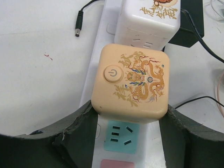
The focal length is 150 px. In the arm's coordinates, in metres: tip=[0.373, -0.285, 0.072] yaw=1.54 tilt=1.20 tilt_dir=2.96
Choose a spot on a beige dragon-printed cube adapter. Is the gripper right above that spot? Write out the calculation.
Beige dragon-printed cube adapter: pixel (132, 82)
Spot straight below the gripper: (129, 103)
Error right in the image ~ -0.011 m
Error up in the image ~ 0.010 m
Image right, in the arm's axes = (cos(yaw), sin(yaw)) = (cos(1.54), sin(1.54)) = (0.031, 1.000)
Image up, in the arm's axes = (-sin(yaw), cos(yaw)) = (-1.000, 0.031)
Move = error right * image right + error up * image up = -0.011 * (0.031, 1.000) + 0.010 * (-1.000, 0.031) = (-0.010, -0.011) m
Target = tip + move = (0.373, -0.285) + (-0.010, -0.011) = (0.363, -0.296) m
Distance to move = sqrt((-0.010)**2 + (-0.011)**2) = 0.015 m
Lined up (within 0.02 m)? 0.015 < 0.02, so yes
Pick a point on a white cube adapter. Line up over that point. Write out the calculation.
White cube adapter: pixel (148, 21)
Spot straight below the gripper: (129, 103)
Error right in the image ~ 0.006 m
Error up in the image ~ 0.072 m
Image right, in the arm's axes = (cos(yaw), sin(yaw)) = (cos(1.54), sin(1.54)) = (0.031, 1.000)
Image up, in the arm's axes = (-sin(yaw), cos(yaw)) = (-1.000, 0.031)
Move = error right * image right + error up * image up = 0.006 * (0.031, 1.000) + 0.072 * (-1.000, 0.031) = (-0.072, 0.008) m
Target = tip + move = (0.373, -0.285) + (-0.072, 0.008) = (0.301, -0.277) m
Distance to move = sqrt((-0.072)**2 + 0.008**2) = 0.072 m
Lined up already (within 0.02 m)? 0.072 >= 0.02, so no
